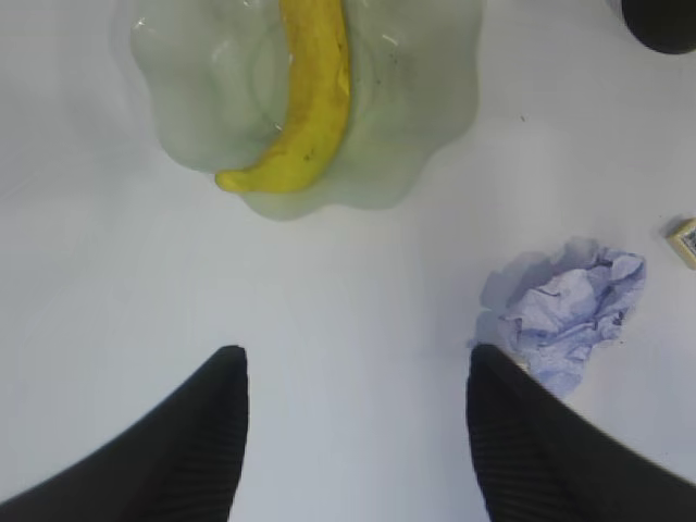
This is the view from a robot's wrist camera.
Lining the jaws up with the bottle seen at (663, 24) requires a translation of twenty-two centimetres to the right and eight centimetres up.
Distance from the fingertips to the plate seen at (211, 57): thirty-one centimetres.
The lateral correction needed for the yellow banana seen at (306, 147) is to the left.
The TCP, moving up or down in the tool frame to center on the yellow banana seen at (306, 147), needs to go one centimetre up.
